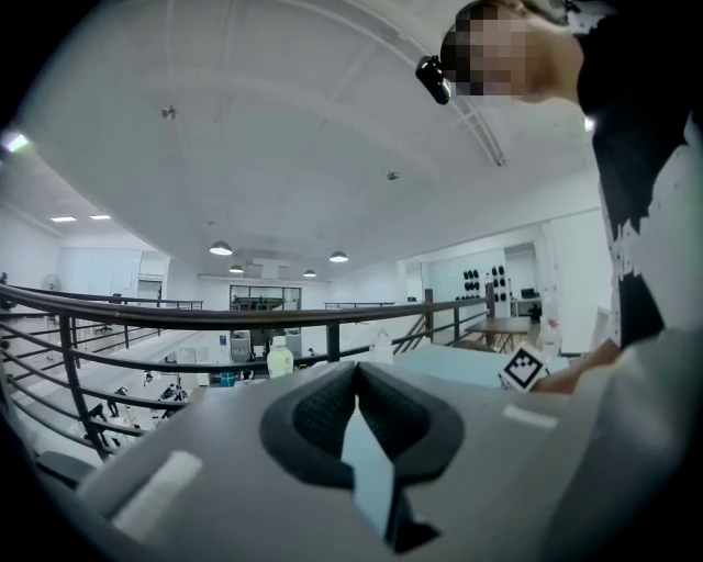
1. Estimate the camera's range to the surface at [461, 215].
3.04 m.
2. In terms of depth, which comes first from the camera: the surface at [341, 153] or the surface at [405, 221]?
The surface at [341, 153].
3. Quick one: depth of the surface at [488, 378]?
0.51 m.
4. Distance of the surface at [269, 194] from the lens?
3.54 m.
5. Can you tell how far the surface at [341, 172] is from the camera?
3.14 m.
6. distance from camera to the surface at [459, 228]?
3.10 m.
